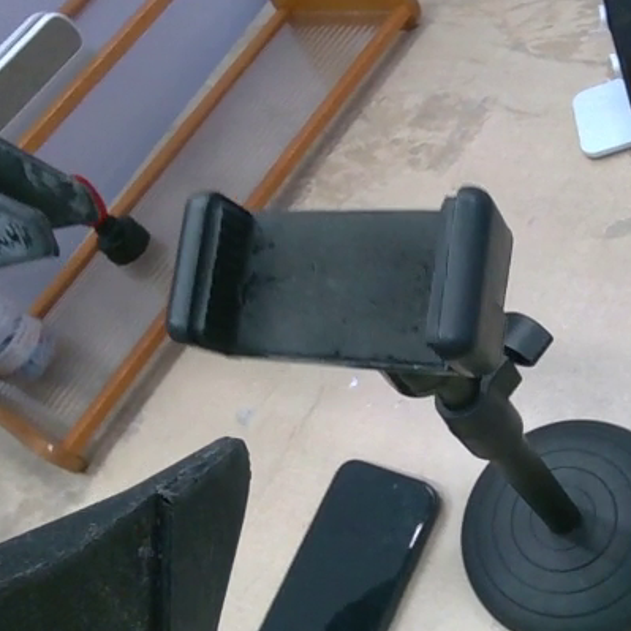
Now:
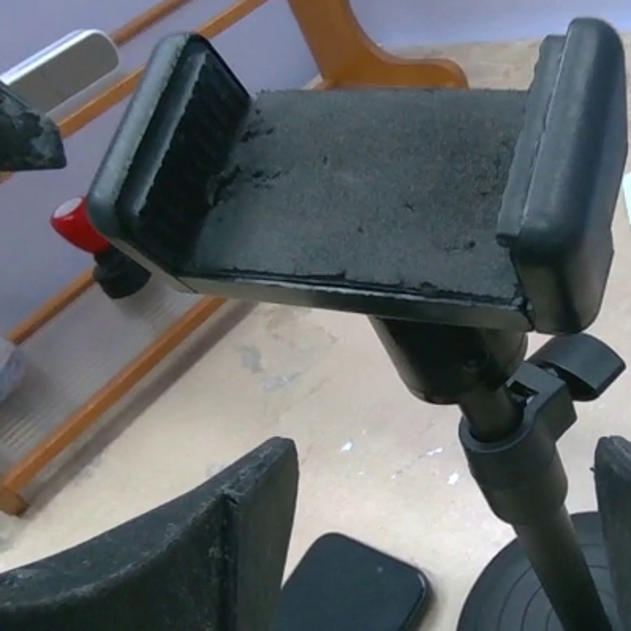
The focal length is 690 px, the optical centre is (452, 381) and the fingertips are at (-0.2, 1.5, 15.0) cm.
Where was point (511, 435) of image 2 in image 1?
[473, 402]
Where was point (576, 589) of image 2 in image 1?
[546, 491]
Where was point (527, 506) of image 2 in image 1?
[495, 445]
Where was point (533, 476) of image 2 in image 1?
[496, 424]
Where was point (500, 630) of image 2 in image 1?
[494, 526]
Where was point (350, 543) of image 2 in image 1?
[367, 466]
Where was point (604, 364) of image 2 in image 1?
[537, 339]
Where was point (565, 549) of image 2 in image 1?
[531, 465]
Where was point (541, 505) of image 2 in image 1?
[507, 442]
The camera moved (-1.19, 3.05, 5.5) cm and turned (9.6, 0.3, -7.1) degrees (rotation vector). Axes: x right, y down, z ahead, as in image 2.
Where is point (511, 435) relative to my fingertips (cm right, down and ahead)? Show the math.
Same point in image 1: (473, 402)
Lens distortion: small
With the camera's turn undone = (473, 402) rotated by (-9.6, -0.3, 7.1) degrees = (460, 521)
Disparity in y = 521 - 435 = 86 px
Pixels from centre = 521 - 381 = 140 px
Depth = (focal length * move down - pixels from centre * move ahead) / disparity = (690 * 3.05 - 140 * 5.5) / 86 = (2104.5 - 770) / 86 = 1334.5 / 86 = 15.5 cm
Right of the camera = (x - centre x) * depth / focal length = (511 - 452) * 15.5 / 690 = 1.3 cm
Down from the camera = (y - centre y) * depth / focal length = (435 - 381) * 15.5 / 690 = 1.2 cm
From the fingertips = (right, down, depth) - fingertips = (1.3, 1.2, 15.5) - (-0.2, 1.5, 15.0) = (1.5, -0.3, 0.5) cm
Is that point where the fingertips would close? maybe
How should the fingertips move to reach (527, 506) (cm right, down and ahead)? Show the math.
Same point in image 1: (495, 445)
Lens distortion: small
With the camera's turn undone = (495, 445) rotated by (-9.6, -0.3, 7.1) degrees = (477, 569)
Disparity in y = 569 - 506 = 63 px
Pixels from centre = 569 - 381 = 188 px
Depth = (focal length * move down - pixels from centre * move ahead) / disparity = (690 * 3.05 - 188 * 5.5) / 63 = (2104.5 - 1034) / 63 = 1070.5 / 63 = 17.0 cm
Right of the camera = (x - centre x) * depth / focal length = (527 - 452) * 17.0 / 690 = 1.8 cm
Down from the camera = (y - centre y) * depth / focal length = (506 - 381) * 17.0 / 690 = 3.1 cm
From the fingertips = (right, down, depth) - fingertips = (1.8, 3.1, 17.0) - (-0.2, 1.5, 15.0) = (2.0, 1.6, 2.0) cm
Is that point where the fingertips would close? no
